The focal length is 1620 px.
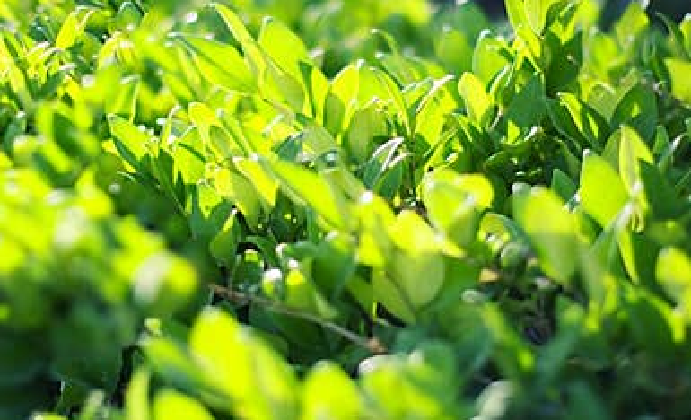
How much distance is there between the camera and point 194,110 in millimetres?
1964

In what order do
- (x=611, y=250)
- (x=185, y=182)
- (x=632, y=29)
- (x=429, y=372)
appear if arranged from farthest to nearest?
(x=632, y=29) → (x=185, y=182) → (x=611, y=250) → (x=429, y=372)

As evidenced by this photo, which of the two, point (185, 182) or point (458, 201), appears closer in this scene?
point (458, 201)

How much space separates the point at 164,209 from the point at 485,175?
0.43 metres

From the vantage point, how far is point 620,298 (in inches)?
59.5

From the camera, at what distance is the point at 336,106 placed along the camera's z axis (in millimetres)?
2032

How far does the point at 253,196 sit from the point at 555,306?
391mm

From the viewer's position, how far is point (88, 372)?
66.2 inches

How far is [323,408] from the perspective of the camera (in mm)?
1267

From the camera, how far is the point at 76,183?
5.57ft

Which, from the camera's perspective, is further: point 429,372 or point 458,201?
point 458,201

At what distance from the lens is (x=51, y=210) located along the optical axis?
1430 mm

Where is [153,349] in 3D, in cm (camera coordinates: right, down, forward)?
(-16, 11, 131)

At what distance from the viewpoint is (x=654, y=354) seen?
1463 millimetres

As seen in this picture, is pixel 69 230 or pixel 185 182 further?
pixel 185 182

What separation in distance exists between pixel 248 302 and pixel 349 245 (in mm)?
155

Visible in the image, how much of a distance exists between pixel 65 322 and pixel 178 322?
0.25 m

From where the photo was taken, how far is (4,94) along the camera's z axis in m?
2.10

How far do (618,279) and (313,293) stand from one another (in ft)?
0.97

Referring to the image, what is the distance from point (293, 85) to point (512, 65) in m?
0.29

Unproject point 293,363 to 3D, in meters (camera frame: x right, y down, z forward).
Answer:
(-0.06, 0.16, 1.73)

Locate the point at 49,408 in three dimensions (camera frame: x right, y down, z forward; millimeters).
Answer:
(-318, 214, 1726)

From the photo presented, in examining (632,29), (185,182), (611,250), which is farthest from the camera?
(632,29)
